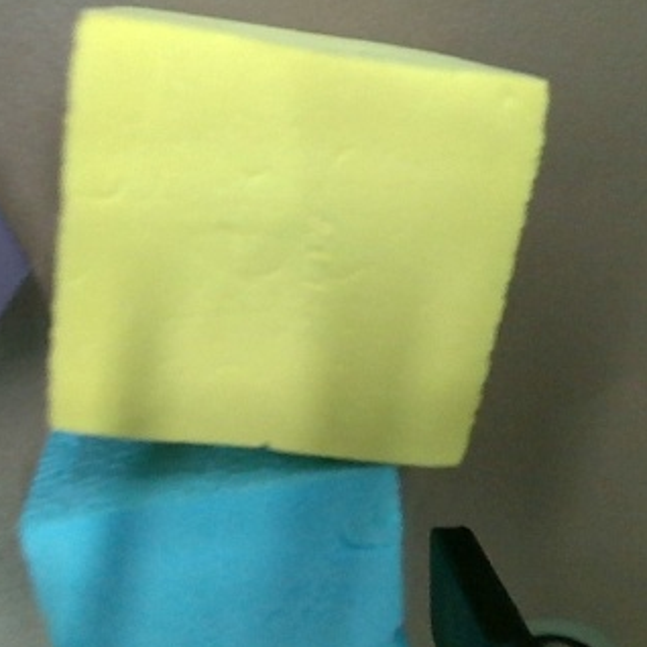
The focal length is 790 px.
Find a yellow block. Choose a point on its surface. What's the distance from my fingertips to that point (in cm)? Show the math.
Where the fingertips would meet: at (201, 542), depth ≈ 16.4 cm
Yellow block: at (291, 226), depth ≈ 10.6 cm
Forward = object depth - fingertip depth = 10.6 - 16.4 = -5.8 cm
Right of the fingertips ≈ 1.6 cm
Down from the fingertips ≈ -6.4 cm
Total distance = √(forward² + right² + down²) = √((-5.8)² + 1.6² + (-6.4)²) = 8.8 cm
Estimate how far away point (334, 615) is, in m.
0.123
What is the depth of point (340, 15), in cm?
15.3
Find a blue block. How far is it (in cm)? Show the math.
Pixel: (218, 586)
Edges: (35, 586), (401, 586)
Span in the image = 401 - 35 = 366 px
True span ≈ 5.7 cm
Distance = focal length · true span / span in the image = 790 · 5.7 / 366 = 12.3 cm
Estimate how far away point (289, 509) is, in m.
0.118
